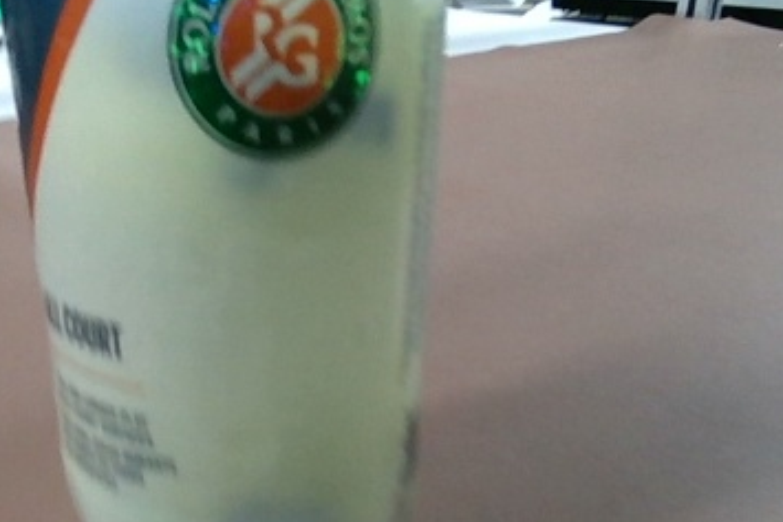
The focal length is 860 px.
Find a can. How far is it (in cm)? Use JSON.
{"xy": [234, 243], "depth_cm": 12.6}
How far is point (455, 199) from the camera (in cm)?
44.5
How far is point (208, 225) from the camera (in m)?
0.125
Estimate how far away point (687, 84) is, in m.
0.733
